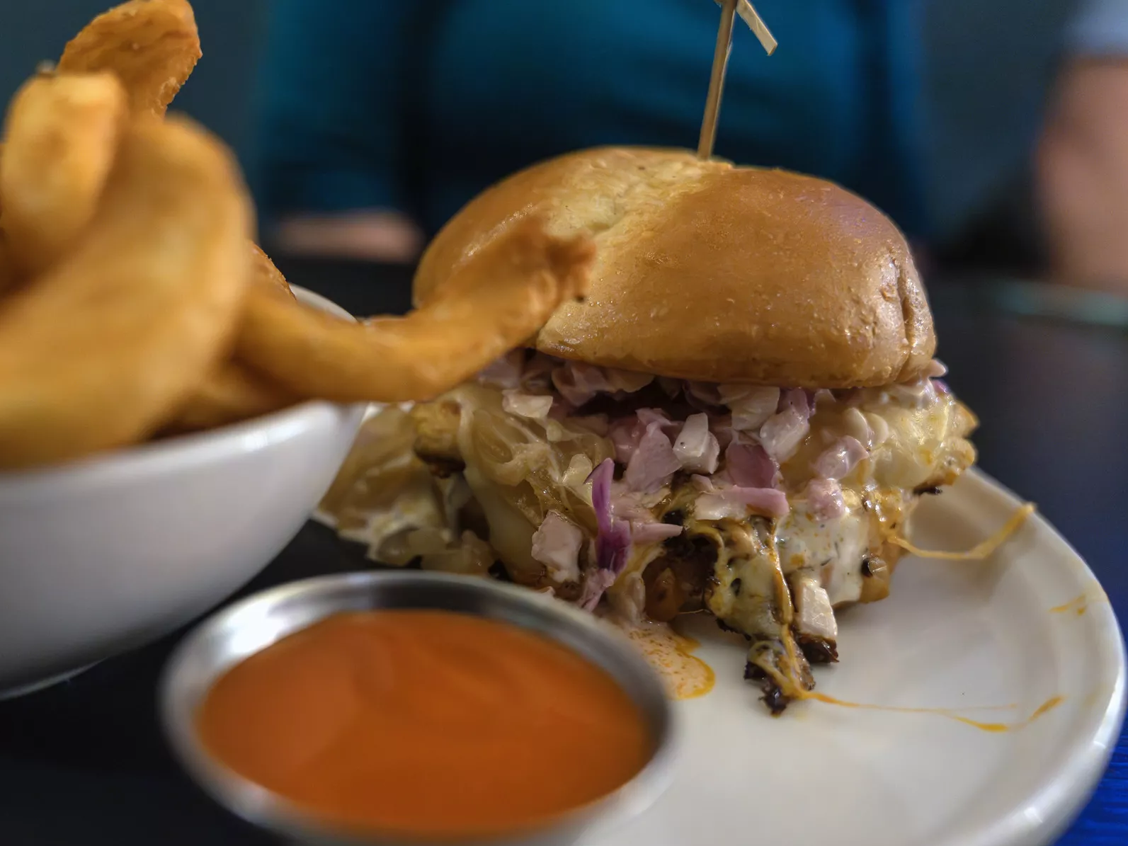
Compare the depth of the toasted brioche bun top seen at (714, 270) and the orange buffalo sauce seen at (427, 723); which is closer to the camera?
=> the orange buffalo sauce
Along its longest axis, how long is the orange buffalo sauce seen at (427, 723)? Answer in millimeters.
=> 59 millimeters
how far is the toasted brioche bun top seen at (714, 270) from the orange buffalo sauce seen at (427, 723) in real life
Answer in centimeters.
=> 13.0 centimeters
